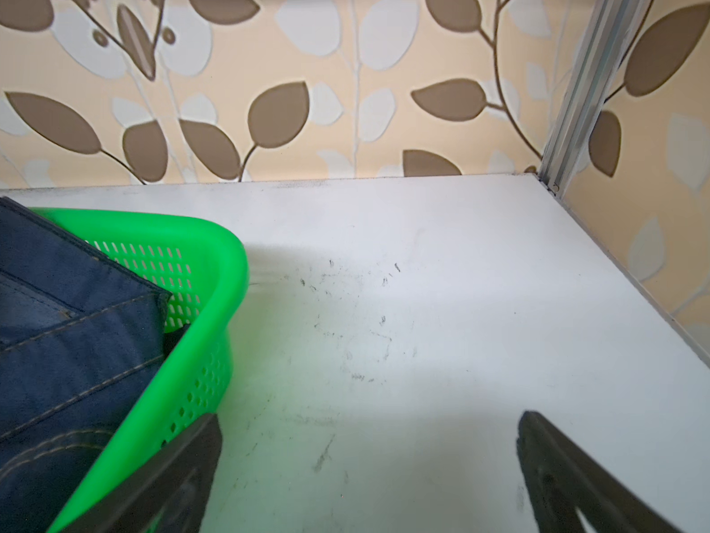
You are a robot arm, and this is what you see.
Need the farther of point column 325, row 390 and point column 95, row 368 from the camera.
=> point column 325, row 390
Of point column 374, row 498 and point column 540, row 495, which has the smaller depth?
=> point column 540, row 495
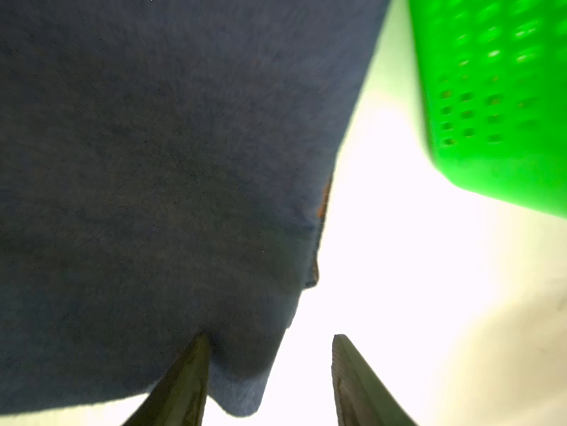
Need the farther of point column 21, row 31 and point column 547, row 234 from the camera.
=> point column 547, row 234
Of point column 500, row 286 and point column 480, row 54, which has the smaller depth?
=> point column 480, row 54
